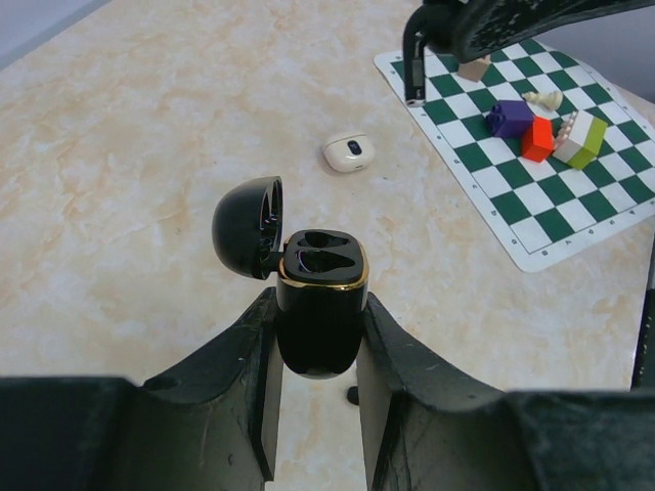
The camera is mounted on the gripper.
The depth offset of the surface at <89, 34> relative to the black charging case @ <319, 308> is 0.398m.
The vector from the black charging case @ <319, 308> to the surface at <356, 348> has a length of 0.018m.
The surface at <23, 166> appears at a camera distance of 0.404m.
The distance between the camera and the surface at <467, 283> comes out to 0.439m.
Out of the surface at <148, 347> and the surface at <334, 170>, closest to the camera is the surface at <148, 347>.
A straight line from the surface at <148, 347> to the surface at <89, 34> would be 0.380m long.
